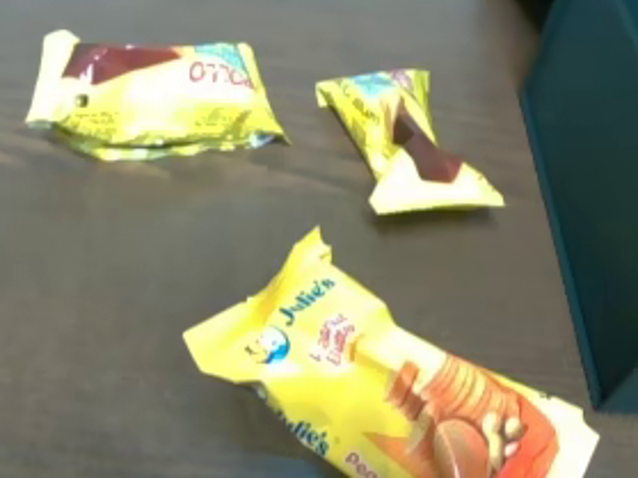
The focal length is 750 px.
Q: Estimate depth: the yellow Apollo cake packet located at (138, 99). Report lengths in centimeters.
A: approx. 29.9 cm
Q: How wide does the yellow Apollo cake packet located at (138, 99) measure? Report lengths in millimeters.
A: approx. 46 mm
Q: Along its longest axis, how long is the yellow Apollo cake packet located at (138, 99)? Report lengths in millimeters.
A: approx. 95 mm
